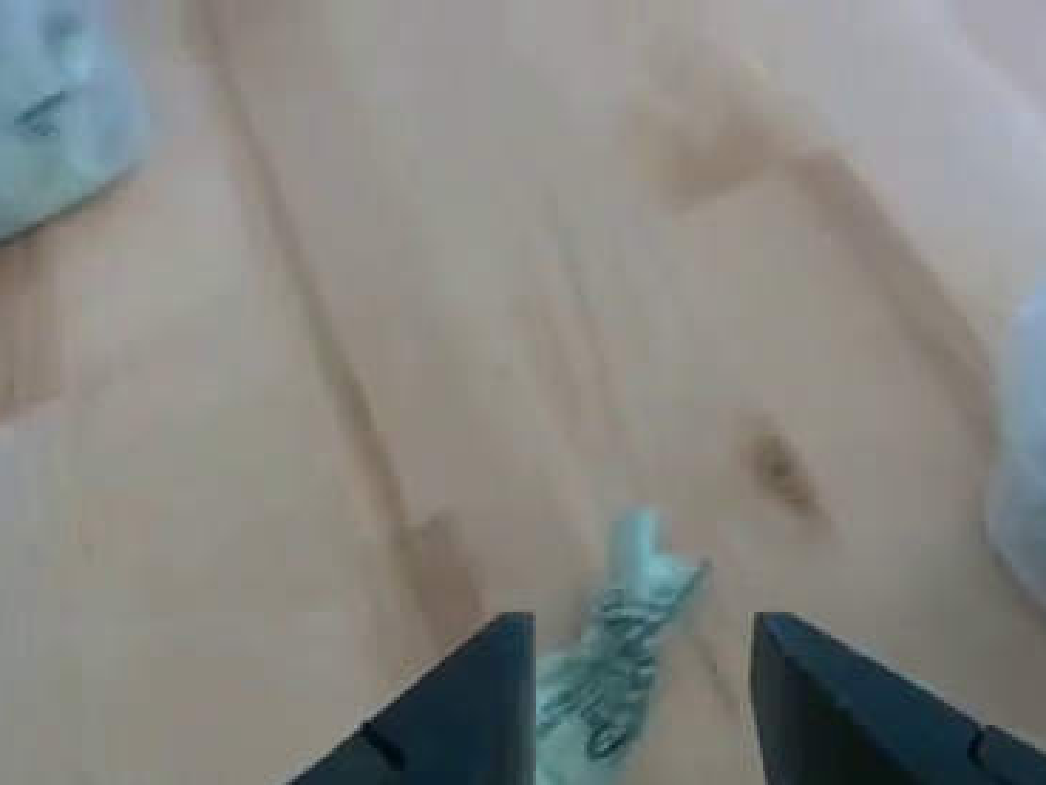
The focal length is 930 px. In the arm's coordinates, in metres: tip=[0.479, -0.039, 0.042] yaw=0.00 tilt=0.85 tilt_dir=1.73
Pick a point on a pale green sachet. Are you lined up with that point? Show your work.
Pale green sachet: pixel (596, 678)
Going straight down, the gripper lands at: (688, 750)
Error right in the picture: about -0.014 m
Error up in the picture: about 0.011 m
Picture right, in the arm's axes = (cos(yaw), sin(yaw)) = (cos(0.00), sin(0.00)) = (1.000, 0.000)
Picture up, in the arm's axes = (-sin(yaw), cos(yaw)) = (0.000, 1.000)
Move = error right * picture right + error up * picture up = -0.014 * (1.000, 0.000) + 0.011 * (0.000, 1.000) = (-0.014, 0.011) m
Target = tip + move = (0.479, -0.039) + (-0.014, 0.011) = (0.465, -0.028) m
Distance to move = sqrt((-0.014)^2 + 0.011^2) = 0.018 m
Lined up (within 0.02 m)? 0.018 < 0.02, so yes
